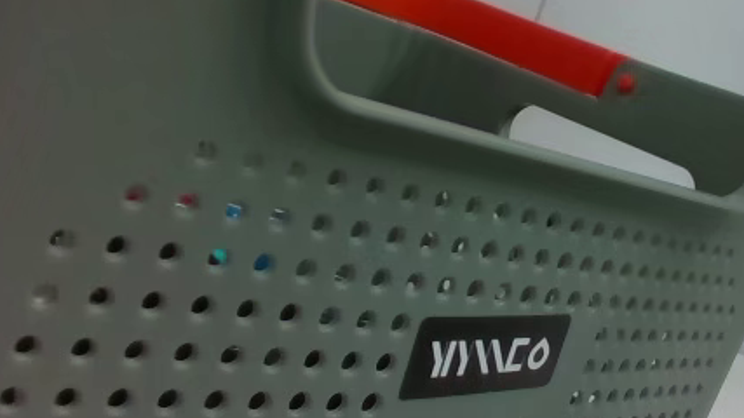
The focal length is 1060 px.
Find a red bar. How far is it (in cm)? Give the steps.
Pixel: (473, 20)
Edge pixels: (458, 43), (475, 1)
Apparent size = √((475 - 458)² + (43 - 1)²) = 45 px
True size ≈ 2.3 cm
Distance = focal length · true size / apparent size = 1060 · 2.3 / 45 = 54.2 cm
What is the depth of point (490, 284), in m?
0.262
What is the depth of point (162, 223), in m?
0.196
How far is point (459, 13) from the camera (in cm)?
53.2
